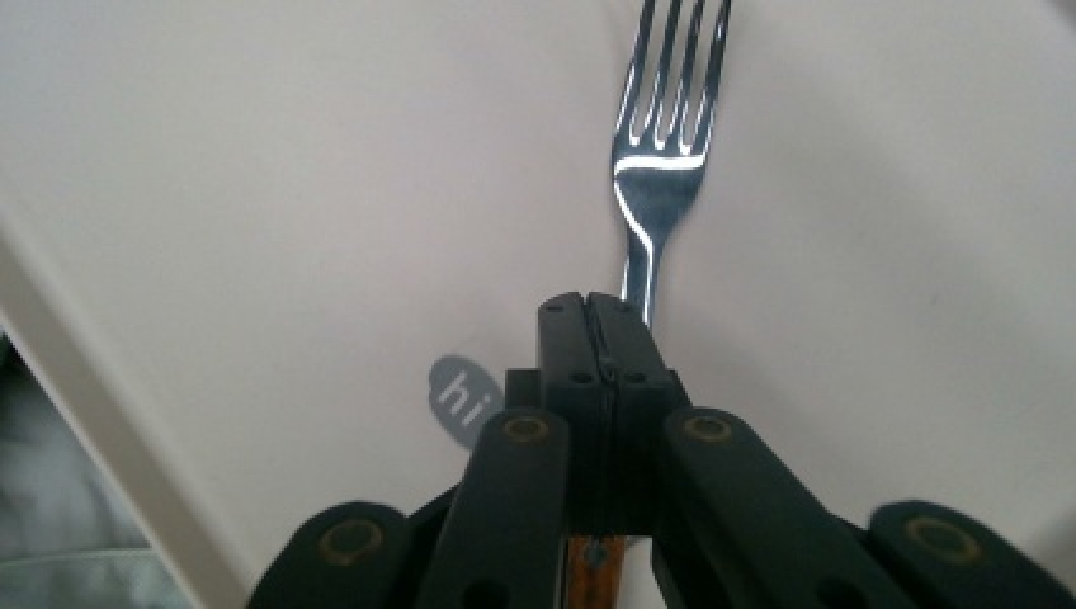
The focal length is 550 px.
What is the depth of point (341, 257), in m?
0.153
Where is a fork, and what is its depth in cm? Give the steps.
Position in the image: (658, 156)
Opposite edges: (613, 149), (703, 166)
Span in the image = √((703 − 613)² + (166 − 149)²) = 92 px
Physical span ≈ 2.4 cm
Depth = focal length × physical span / span in the image = 550 × 2.4 / 92 = 14.3 cm
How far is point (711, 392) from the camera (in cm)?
14.2
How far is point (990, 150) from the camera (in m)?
0.136
